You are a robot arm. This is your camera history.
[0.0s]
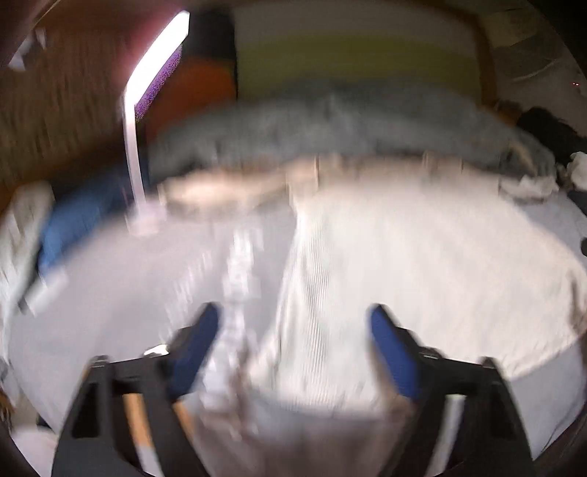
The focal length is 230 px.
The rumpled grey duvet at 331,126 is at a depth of 57 cm.
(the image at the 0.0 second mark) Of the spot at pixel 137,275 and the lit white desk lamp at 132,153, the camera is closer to the spot at pixel 137,275.
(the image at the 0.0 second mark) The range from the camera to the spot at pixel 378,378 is 12 cm.
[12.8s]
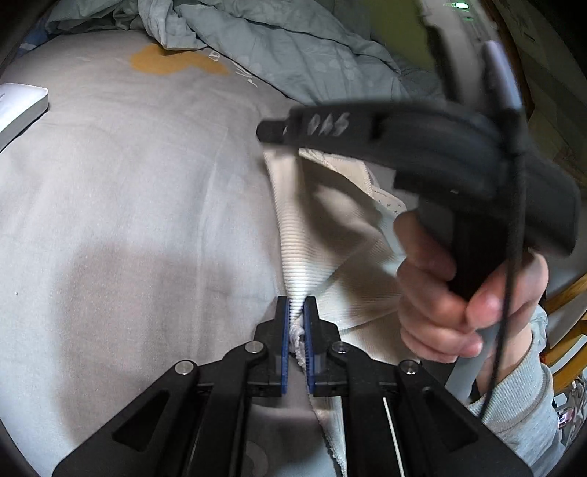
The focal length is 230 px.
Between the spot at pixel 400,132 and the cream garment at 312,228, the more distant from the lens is the cream garment at 312,228.
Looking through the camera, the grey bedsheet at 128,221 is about 8 cm away.
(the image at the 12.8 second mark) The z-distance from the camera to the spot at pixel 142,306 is 7 cm.
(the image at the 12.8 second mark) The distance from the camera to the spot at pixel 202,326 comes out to 9 cm.
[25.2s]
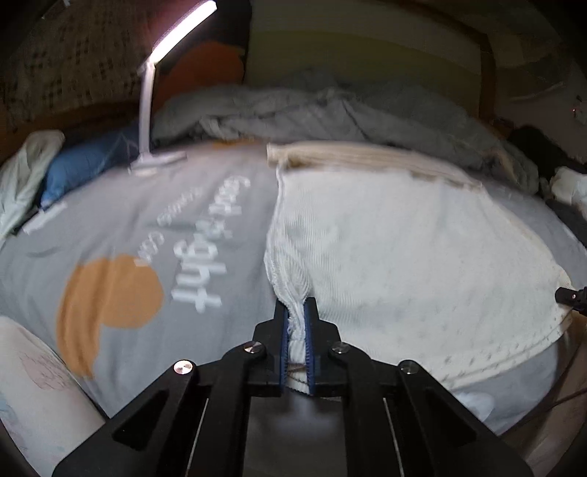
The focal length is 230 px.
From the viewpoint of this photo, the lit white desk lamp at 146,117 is 37 cm away.
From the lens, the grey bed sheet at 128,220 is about 22 cm away.
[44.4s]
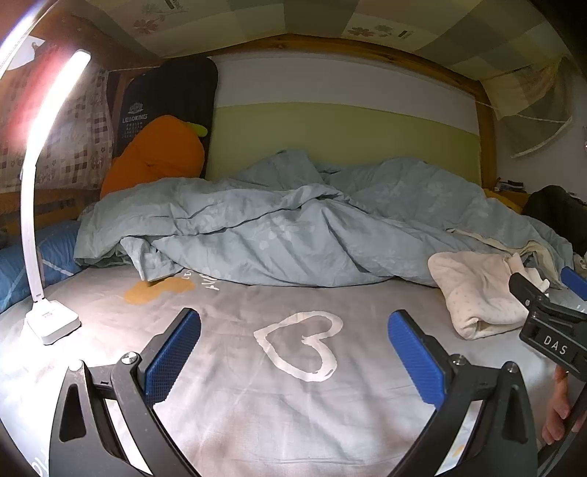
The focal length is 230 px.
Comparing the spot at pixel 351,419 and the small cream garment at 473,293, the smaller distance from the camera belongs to the spot at pixel 351,419.
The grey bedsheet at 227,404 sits 16 cm from the camera.
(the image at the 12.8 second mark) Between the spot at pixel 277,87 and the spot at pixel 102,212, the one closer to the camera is the spot at pixel 102,212.
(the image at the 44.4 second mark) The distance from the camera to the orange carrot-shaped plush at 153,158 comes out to 69 cm.
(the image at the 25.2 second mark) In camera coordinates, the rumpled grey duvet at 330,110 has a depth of 61 cm.
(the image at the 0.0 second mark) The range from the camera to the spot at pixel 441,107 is 61 cm.
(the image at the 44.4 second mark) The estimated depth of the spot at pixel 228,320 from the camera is 31 cm.
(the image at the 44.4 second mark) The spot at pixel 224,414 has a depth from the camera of 15 cm.
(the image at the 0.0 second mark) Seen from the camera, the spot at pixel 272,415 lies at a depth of 11 cm.
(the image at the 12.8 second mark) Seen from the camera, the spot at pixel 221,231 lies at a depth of 12 cm.
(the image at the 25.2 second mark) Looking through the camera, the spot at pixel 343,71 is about 89 cm away.
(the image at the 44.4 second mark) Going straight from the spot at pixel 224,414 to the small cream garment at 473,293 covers 34 cm.
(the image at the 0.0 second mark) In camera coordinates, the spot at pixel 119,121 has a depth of 60 cm.
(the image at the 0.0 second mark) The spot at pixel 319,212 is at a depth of 31 cm.
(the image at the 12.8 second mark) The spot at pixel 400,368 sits 7 cm from the camera.
